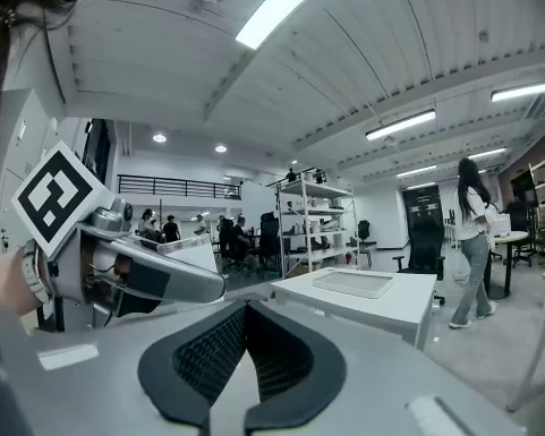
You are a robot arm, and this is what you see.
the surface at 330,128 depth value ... 2.65 meters
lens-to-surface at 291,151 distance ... 3.21 meters
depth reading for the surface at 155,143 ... 5.61 meters
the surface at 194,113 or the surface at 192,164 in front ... The surface at 194,113
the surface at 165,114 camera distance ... 1.76 meters
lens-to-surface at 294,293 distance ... 0.80 meters
